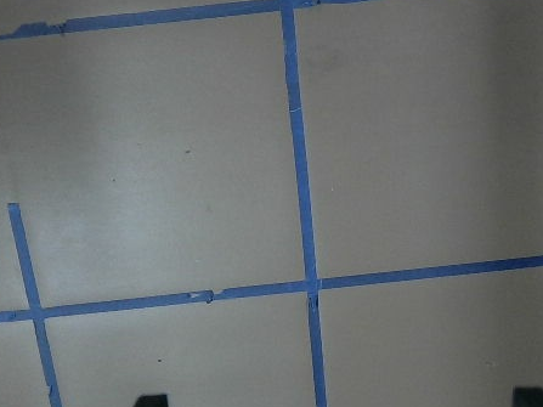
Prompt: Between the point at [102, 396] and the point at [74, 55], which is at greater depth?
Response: The more distant is the point at [102, 396].

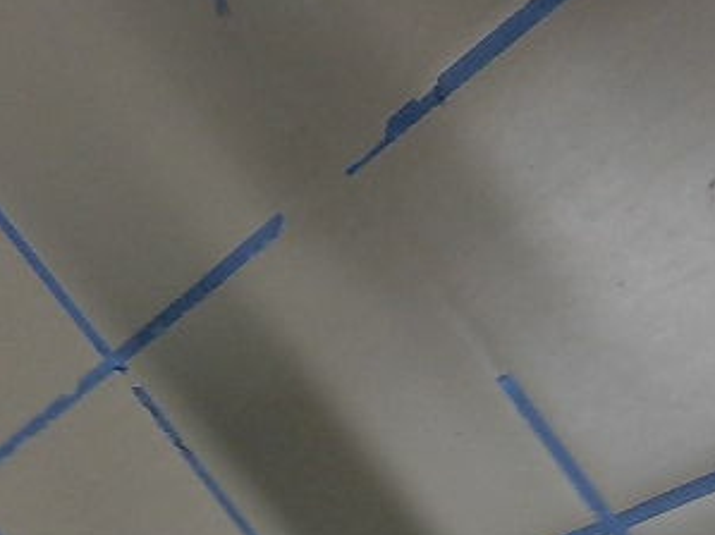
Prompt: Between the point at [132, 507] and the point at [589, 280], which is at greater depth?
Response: The more distant is the point at [132, 507].

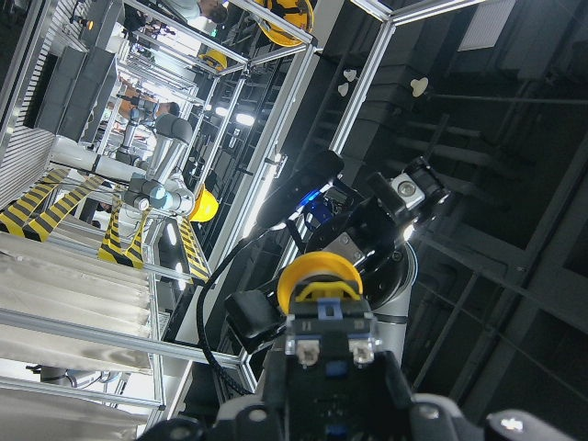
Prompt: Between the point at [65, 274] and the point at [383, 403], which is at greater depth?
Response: The more distant is the point at [65, 274].

